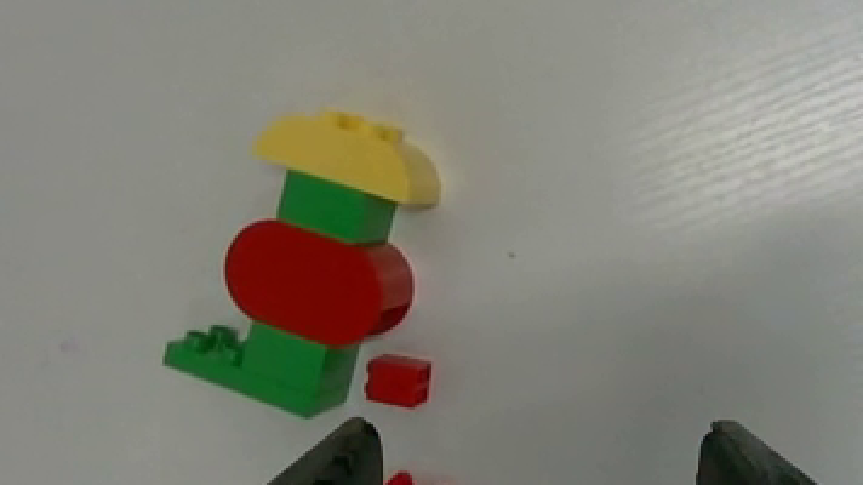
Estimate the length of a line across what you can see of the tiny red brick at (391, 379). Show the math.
True size: about 2.3 cm
Endpoints: (368, 376), (430, 385)
Size in pixels = sqrt((430 - 368)^2 + (385 - 376)^2) = 63 px
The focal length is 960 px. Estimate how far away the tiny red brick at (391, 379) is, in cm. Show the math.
Distance from the camera = focal length * true size / size in pixels = 960 * 2.3 / 63 = 35.0 cm
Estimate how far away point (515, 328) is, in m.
0.350
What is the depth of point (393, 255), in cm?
34.8
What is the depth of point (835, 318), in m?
0.326
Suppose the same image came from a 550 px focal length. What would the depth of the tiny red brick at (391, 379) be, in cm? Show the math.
Distance from the camera = focal length * true size / size in pixels = 550 * 2.3 / 63 = 20.1 cm
